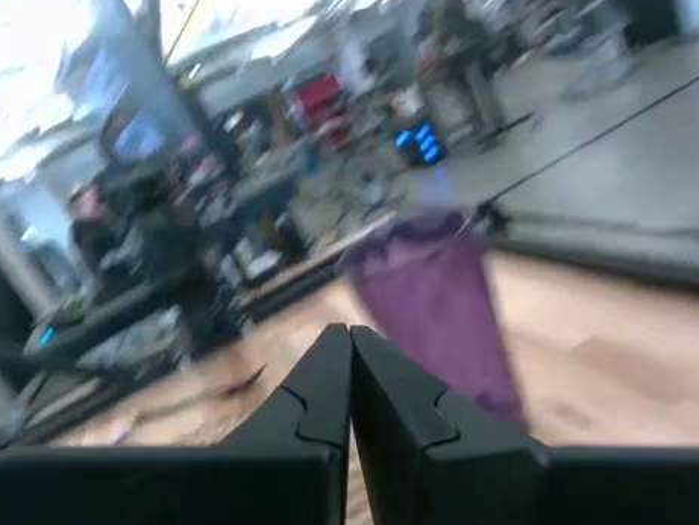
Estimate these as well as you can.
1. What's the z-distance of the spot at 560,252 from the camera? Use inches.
21.0 in
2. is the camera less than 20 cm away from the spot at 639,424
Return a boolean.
False
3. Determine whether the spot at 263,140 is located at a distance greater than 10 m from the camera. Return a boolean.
False
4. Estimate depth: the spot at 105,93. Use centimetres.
116.8 cm
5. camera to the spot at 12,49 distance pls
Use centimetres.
324.9 cm
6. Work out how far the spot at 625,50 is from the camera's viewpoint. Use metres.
5.170 m
